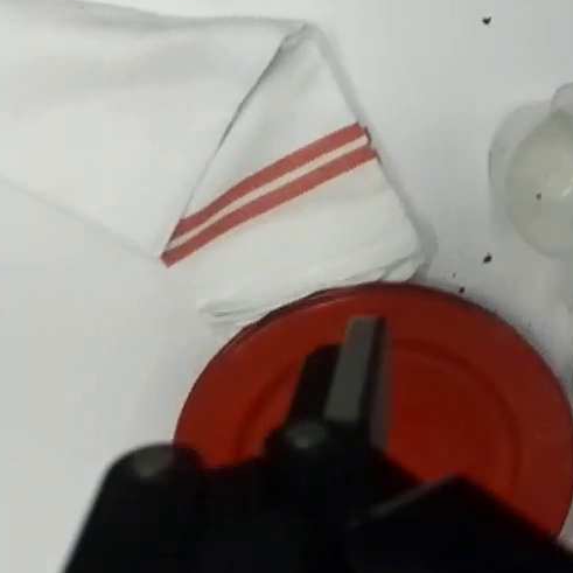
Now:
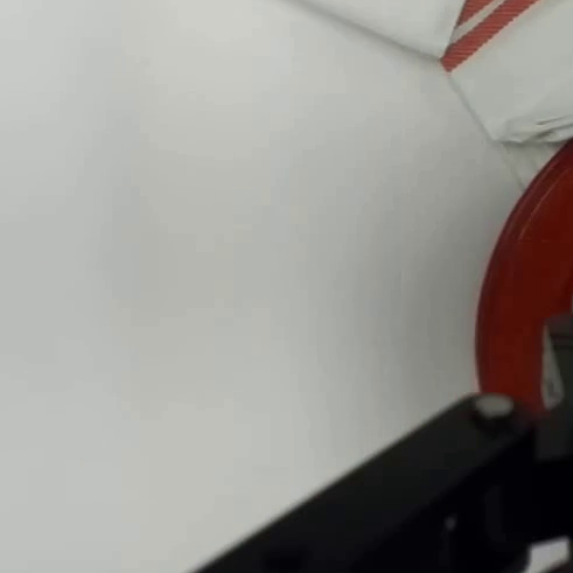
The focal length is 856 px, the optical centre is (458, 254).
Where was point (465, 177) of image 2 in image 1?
[176, 339]
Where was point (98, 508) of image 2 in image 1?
out of view
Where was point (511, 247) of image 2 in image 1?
[198, 396]
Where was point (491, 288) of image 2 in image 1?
[183, 423]
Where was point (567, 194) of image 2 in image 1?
[241, 364]
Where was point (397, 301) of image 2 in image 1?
[119, 421]
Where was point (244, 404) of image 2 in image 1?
out of view
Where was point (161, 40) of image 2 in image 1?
out of view
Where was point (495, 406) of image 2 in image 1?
on the gripper
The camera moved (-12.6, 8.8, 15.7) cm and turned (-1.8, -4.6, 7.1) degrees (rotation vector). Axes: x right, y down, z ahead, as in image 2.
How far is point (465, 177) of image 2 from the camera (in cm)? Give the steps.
Match in image 1: (176, 339)
Lens distortion: small
Corrected for the turn = (176, 339) rotated by (1.8, 4.6, -7.1) degrees = (262, 340)
Shift in x = 262 − 465 = -203 px
Pixels from centre = 262 − 458 = -196 px
Depth = (focal length × move right − pixels from centre × move ahead) / shift = (856 × (-12.6) − (-196) × 15.7) / (-203) = (-10785.6 − (-3077.2)) / (-203) = -7708.4 / (-203) = 38.0 cm
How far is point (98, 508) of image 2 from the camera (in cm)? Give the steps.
Match in image 1: out of view, so can't triangulate
Depth by eye ≈ 41.5 cm
